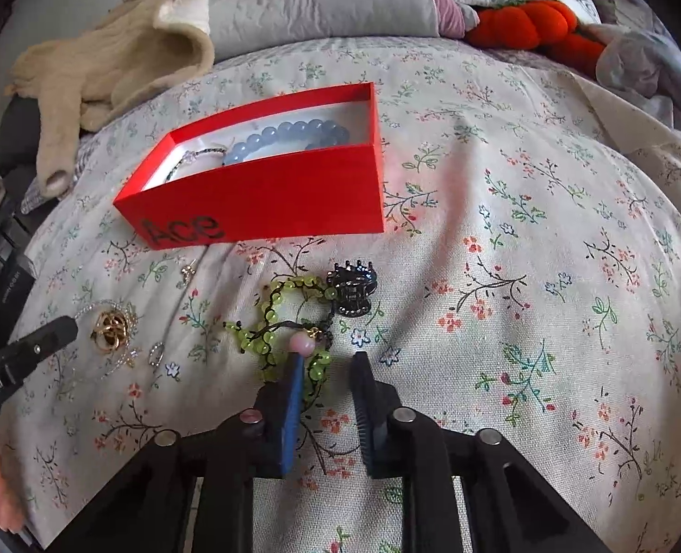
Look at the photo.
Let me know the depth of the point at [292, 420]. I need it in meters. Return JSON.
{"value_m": 0.079}
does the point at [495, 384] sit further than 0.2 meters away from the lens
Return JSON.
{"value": false}
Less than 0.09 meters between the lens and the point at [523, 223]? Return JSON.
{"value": false}
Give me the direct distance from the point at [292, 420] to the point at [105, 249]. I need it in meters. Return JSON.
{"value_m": 0.244}
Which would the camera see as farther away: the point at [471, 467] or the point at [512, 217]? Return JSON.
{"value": "point at [512, 217]"}
